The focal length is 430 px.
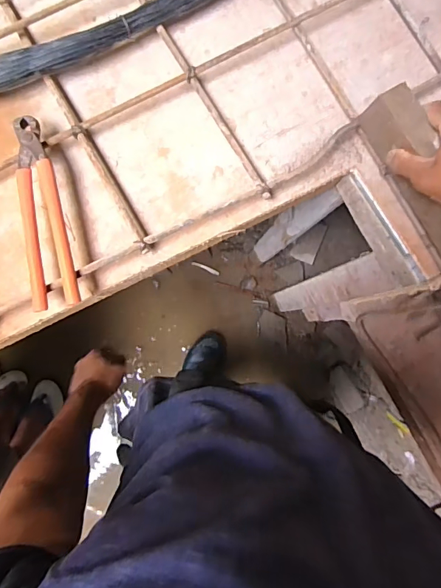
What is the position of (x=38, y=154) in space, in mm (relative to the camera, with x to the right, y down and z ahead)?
(-210, -163, 456)

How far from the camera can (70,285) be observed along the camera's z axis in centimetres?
45.5

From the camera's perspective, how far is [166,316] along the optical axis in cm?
143.8

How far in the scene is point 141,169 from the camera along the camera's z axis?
20.46 inches

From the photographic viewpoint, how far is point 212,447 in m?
0.389

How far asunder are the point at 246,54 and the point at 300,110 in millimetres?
104

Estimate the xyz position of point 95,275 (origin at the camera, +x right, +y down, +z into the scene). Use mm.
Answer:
(-151, -28, 502)

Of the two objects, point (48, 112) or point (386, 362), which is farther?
point (386, 362)

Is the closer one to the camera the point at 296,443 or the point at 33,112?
the point at 296,443

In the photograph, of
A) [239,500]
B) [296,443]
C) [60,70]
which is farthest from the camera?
[60,70]

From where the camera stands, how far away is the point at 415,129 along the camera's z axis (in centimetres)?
44.7

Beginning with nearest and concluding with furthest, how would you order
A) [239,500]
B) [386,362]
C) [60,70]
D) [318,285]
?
[239,500], [60,70], [386,362], [318,285]

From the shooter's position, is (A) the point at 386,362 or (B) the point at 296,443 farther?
(A) the point at 386,362

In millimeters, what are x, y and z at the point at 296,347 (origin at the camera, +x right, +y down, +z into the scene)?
(236, 150, 1453)

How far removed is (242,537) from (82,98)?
49.7 centimetres

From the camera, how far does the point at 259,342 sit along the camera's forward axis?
4.811 ft

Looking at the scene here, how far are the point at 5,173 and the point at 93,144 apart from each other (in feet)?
0.388

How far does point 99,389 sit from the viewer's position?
0.684 metres

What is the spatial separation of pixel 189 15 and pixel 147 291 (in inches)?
38.94

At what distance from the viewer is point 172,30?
527 mm

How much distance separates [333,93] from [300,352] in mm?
1025

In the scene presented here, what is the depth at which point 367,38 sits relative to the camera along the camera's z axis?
0.555 metres

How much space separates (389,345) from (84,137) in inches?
24.39
